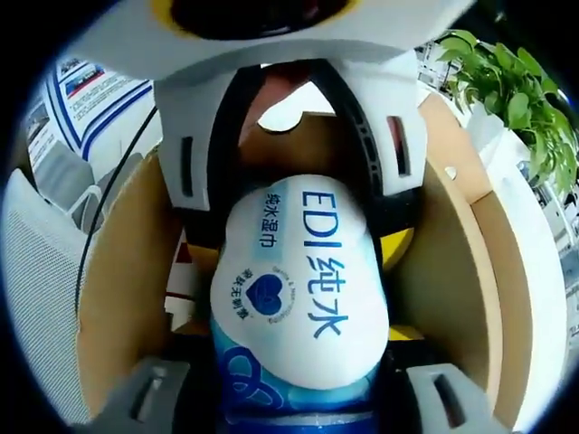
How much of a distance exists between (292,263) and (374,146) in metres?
0.057

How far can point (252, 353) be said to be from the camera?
0.061m

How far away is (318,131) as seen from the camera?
99mm

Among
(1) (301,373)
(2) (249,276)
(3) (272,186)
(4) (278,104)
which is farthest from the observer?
(4) (278,104)

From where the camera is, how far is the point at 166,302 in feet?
0.317

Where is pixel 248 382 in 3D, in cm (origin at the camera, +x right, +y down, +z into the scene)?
(-2.0, 5.9, 5.7)

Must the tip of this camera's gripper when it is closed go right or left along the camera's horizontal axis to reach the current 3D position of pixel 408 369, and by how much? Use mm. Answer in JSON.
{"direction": "right", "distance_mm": 32}

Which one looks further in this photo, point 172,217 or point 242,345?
point 172,217

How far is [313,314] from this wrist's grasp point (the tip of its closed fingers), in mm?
67

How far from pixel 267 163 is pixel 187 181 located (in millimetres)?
57

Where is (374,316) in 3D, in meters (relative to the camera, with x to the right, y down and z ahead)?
(0.032, 0.035, 0.070)

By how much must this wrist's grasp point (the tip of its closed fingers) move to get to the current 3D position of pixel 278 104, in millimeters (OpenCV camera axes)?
(-49, -296, 167)

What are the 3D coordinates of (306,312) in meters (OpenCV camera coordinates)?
(0.003, 0.029, 0.067)

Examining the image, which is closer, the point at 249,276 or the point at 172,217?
the point at 249,276

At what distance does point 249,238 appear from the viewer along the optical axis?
85mm

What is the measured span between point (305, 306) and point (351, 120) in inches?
2.86

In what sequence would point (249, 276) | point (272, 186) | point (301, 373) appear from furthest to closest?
point (272, 186) > point (249, 276) > point (301, 373)

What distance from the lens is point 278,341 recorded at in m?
0.062

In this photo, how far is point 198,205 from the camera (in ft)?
0.253

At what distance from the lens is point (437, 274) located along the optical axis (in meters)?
0.068

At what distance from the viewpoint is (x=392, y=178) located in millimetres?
70

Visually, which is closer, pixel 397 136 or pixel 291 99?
pixel 397 136

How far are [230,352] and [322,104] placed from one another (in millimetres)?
383

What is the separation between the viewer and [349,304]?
0.070 meters

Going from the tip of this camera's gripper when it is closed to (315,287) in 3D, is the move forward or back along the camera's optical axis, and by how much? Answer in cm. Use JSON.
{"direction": "back", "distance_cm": 5.6}

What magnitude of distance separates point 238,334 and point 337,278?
0.046m
